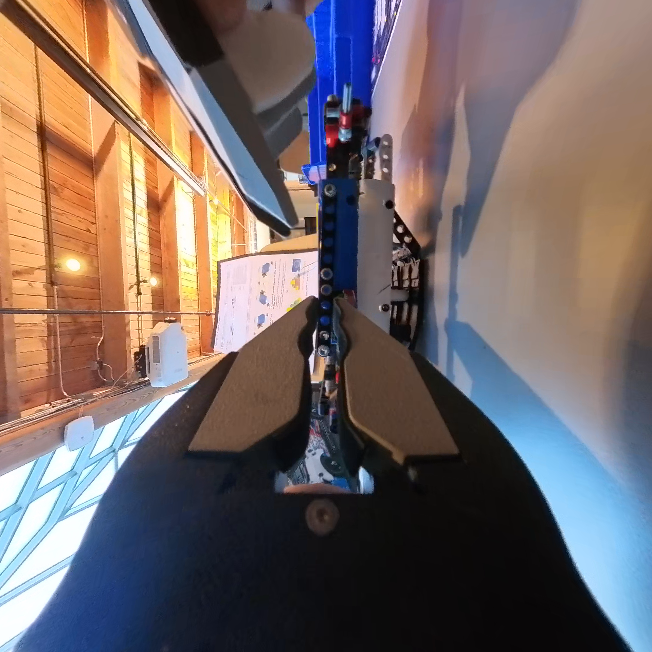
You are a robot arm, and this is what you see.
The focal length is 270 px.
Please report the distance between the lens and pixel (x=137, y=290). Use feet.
12.7ft
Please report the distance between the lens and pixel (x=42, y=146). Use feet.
8.7ft
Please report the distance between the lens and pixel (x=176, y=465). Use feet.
0.2ft
